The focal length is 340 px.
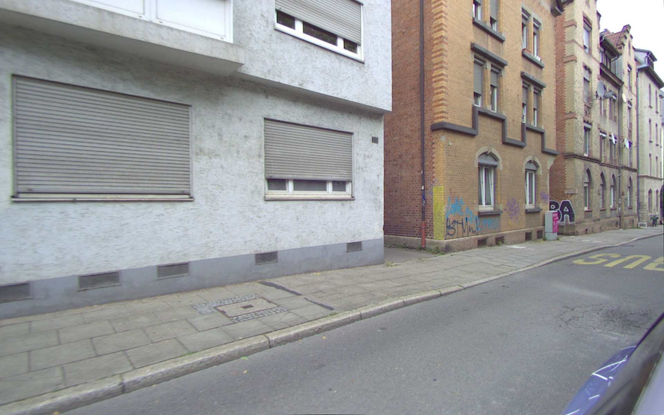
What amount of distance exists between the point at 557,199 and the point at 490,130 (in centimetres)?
1081

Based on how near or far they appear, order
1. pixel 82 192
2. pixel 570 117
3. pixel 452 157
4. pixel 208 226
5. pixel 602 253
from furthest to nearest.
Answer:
1. pixel 570 117
2. pixel 602 253
3. pixel 452 157
4. pixel 208 226
5. pixel 82 192

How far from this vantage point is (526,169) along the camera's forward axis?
15.8 meters

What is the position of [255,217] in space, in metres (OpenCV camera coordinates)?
(-1.38, 0.26, 6.55)

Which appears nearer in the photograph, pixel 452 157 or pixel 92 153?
pixel 92 153

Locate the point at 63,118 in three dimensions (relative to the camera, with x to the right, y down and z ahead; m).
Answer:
(-3.60, -1.12, 4.68)

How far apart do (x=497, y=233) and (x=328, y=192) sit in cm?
843

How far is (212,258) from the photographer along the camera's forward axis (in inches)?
237

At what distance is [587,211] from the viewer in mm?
20600

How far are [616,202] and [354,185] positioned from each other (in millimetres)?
28461

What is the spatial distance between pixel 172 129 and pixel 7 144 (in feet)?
6.67

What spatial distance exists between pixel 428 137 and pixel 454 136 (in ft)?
2.72

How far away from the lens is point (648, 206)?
31.9m

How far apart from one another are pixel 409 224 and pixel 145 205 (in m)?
8.83

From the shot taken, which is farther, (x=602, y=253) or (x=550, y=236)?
(x=550, y=236)

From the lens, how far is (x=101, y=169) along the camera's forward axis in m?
4.97

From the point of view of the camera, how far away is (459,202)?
1151 cm

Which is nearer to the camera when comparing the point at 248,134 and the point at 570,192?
the point at 248,134

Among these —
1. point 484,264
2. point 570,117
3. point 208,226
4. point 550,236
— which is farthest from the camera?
point 570,117

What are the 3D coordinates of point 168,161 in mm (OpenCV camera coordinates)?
(-2569, -653, 5548)

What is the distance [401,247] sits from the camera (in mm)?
11952

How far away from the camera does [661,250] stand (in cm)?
1247

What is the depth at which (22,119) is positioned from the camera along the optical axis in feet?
14.5
